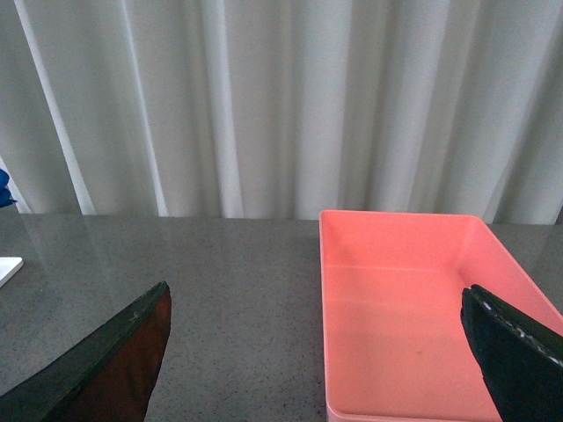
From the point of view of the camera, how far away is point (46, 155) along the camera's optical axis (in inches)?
28.49

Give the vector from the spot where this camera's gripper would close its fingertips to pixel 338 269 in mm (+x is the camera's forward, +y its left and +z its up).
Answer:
(486, -86, -68)

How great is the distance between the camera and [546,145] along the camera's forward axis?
0.638 m

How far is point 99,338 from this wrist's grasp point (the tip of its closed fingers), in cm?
5.4

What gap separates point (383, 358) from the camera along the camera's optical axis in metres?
0.433

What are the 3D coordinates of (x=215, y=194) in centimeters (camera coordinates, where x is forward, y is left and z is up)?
(76.2, 14.3, 4.5)

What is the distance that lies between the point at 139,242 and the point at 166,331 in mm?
619

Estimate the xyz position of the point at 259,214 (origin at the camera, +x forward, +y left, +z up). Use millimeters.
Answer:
(749, 47, 2)

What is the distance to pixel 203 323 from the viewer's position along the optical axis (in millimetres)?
489

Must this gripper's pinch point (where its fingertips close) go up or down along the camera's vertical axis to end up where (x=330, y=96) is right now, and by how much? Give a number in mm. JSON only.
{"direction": "up", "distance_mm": 230}

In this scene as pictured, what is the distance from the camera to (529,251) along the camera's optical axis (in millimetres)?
638

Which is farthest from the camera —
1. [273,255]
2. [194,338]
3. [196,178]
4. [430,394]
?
[196,178]

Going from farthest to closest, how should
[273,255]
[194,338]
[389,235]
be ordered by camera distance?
[273,255]
[389,235]
[194,338]

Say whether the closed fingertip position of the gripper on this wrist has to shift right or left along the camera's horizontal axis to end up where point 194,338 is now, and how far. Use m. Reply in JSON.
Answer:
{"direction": "left", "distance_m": 0.124}

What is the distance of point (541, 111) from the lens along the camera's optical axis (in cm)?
61.5

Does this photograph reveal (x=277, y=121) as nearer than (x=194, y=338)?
No

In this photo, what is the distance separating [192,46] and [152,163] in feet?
0.757

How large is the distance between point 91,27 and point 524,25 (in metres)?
0.705

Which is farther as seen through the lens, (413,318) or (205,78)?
(205,78)

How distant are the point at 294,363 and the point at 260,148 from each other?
0.400 metres

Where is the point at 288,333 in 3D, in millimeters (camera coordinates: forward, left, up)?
(474, -10, -160)

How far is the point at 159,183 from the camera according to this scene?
706mm

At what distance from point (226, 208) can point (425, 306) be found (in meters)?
0.429

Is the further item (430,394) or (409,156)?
(409,156)

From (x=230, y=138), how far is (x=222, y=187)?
118 mm

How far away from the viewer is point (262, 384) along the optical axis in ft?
1.333

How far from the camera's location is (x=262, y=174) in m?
0.705
